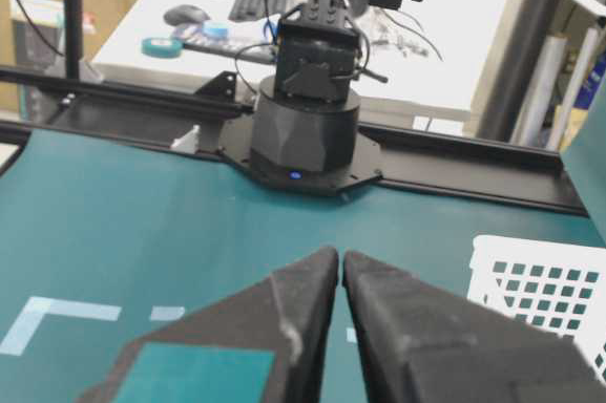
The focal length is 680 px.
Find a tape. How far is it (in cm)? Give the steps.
Location: (154, 46)
Edge pixels: (142, 48), (182, 48)
Span in the image = 182 − 142 = 40 px
Physical span ≈ 7.1 cm
Depth = focal length × physical span ÷ span in the image = 680 × 7.1 ÷ 40 = 120.7 cm
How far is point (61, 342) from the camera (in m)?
0.522
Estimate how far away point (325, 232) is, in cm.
72.5
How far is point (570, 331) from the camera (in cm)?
57.5
